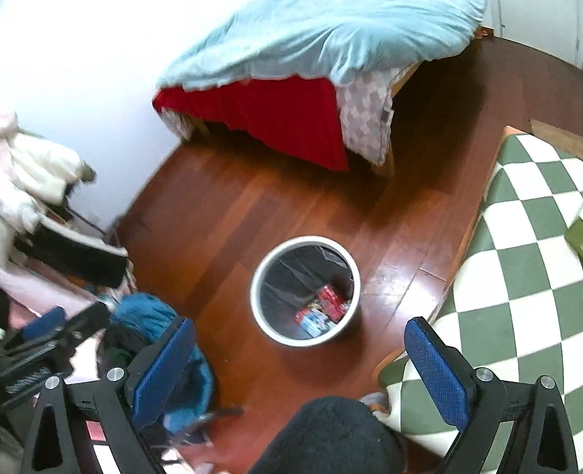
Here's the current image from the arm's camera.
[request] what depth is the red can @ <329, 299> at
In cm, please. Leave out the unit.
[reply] 69.2
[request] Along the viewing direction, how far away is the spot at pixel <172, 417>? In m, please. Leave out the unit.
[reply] 0.604
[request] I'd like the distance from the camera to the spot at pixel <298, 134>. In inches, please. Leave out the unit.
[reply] 35.9
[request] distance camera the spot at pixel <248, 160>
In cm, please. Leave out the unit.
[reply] 133.6
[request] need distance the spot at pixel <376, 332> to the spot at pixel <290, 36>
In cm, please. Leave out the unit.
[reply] 87.0
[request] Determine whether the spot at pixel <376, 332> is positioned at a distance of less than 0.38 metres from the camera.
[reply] no
